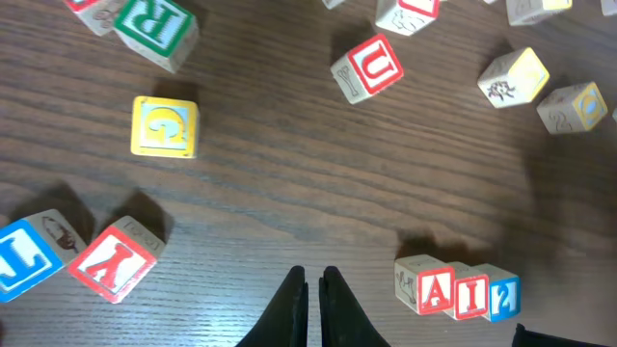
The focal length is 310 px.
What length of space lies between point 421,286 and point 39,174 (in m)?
0.241

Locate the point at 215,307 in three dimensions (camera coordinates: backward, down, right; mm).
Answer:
(-202, 87, -62)

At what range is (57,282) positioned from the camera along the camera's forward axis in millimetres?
177

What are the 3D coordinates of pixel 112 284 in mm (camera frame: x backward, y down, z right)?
(-157, 56, -101)

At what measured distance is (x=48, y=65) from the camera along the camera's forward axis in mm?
171

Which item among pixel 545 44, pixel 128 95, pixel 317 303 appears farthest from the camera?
pixel 545 44

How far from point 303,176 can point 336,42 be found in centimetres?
9.6

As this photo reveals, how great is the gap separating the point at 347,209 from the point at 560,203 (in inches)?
8.33

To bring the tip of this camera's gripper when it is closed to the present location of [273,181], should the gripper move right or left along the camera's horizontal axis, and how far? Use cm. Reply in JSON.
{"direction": "left", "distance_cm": 2.4}

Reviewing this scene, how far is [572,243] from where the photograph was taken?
29.1 cm

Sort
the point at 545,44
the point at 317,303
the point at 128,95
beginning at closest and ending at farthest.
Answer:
1. the point at 128,95
2. the point at 317,303
3. the point at 545,44

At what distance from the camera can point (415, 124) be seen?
0.780 feet

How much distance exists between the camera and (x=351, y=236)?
0.744 feet

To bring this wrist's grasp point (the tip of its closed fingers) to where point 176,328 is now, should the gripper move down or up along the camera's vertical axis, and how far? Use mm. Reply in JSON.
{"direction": "down", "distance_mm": 64}

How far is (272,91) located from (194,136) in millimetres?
64

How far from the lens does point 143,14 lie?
0.156 metres

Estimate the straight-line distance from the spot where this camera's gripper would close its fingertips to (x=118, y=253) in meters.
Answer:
0.116

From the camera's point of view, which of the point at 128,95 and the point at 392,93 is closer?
the point at 128,95

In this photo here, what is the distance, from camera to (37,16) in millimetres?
169

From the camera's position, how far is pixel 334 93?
21.8 centimetres

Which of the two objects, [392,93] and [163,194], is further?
[392,93]

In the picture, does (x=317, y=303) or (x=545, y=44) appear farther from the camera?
(x=545, y=44)

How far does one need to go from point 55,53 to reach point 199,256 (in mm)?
141

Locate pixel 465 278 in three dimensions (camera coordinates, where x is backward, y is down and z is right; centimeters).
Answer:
(-22.1, 7.4, 11.0)

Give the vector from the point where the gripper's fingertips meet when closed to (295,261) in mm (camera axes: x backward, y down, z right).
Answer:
(-121, 27, -9)

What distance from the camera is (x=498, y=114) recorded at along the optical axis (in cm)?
26.0

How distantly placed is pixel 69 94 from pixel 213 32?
89 millimetres
